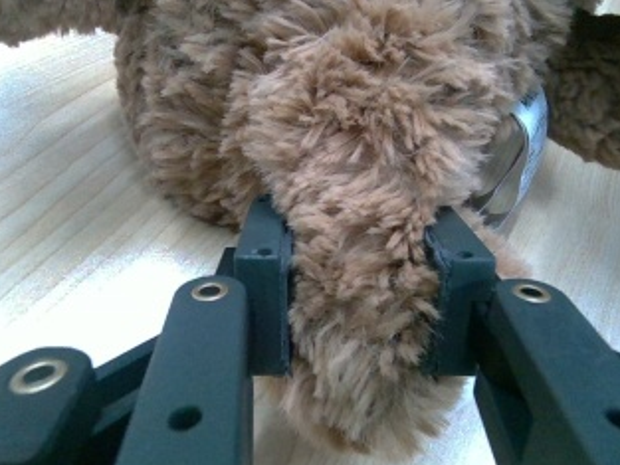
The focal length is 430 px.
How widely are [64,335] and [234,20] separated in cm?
9.3

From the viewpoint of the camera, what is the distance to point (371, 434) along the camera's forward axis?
0.272ft

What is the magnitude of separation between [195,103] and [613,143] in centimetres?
13.9

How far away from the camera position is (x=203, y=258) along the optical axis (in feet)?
0.456

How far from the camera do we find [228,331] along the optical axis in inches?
2.48

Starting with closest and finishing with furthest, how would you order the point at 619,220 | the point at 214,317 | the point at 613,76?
the point at 214,317 → the point at 613,76 → the point at 619,220

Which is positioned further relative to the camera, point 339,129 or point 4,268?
point 4,268

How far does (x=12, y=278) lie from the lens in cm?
12.3

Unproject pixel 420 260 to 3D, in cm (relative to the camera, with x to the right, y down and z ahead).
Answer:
(2.1, 0.5, 8.0)

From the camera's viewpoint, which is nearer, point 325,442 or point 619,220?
point 325,442

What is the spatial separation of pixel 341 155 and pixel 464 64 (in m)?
0.030

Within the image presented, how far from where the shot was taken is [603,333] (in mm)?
155

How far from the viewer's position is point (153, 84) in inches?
4.33

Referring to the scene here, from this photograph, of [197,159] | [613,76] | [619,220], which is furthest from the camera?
[619,220]

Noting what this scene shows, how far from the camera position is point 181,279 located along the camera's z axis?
13.3 cm

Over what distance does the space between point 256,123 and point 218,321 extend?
0.042 meters

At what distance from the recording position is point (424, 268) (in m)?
0.079

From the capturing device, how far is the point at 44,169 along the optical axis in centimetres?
14.5

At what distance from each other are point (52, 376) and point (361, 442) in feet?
0.184

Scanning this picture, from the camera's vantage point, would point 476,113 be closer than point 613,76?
Yes

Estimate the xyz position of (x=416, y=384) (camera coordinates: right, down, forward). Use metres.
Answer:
(0.021, 0.030, 0.083)

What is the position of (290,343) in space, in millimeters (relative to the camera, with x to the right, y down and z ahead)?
(-4, 22, 84)

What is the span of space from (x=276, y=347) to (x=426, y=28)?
0.068m
